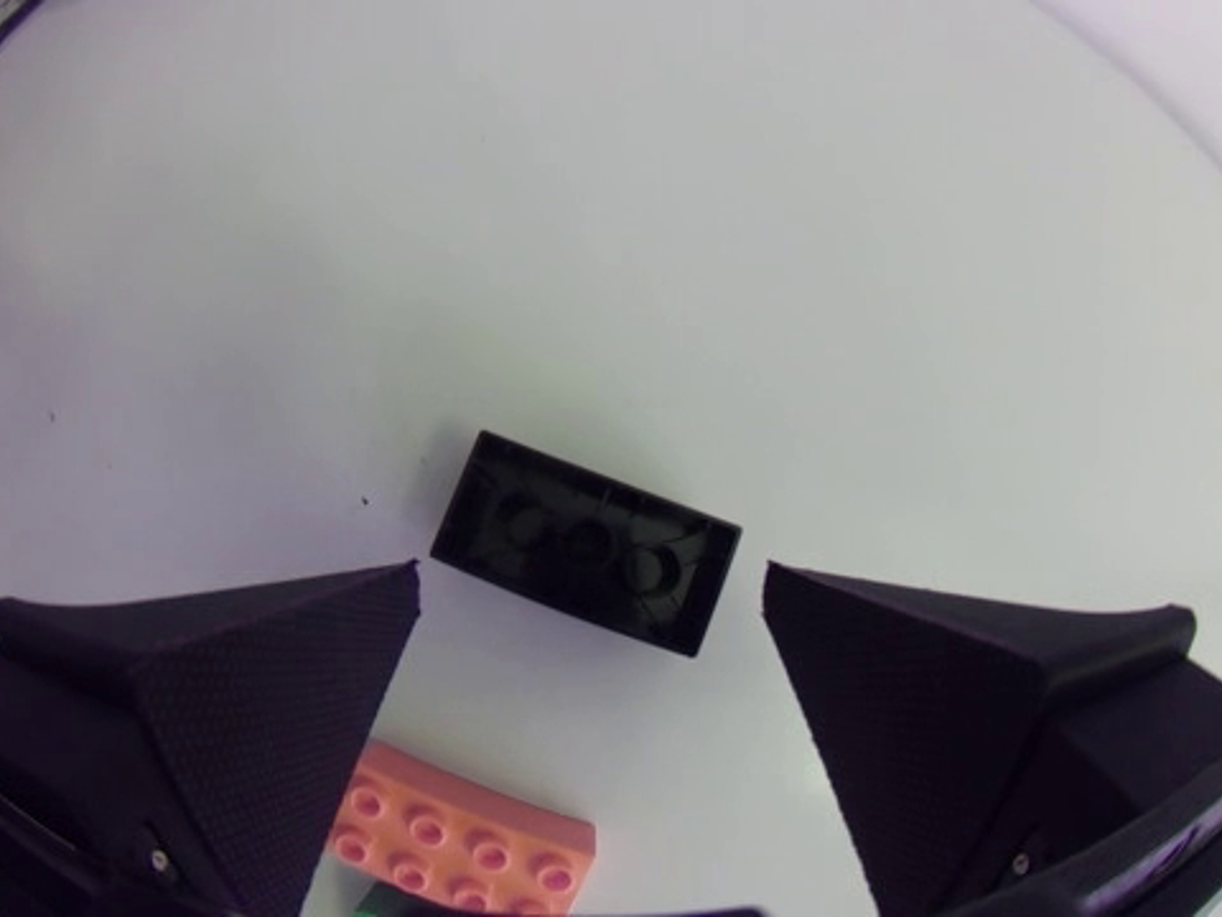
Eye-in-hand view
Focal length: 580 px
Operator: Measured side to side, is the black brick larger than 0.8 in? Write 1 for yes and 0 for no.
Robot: 1
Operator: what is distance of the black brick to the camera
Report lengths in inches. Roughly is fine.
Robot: 5 in.
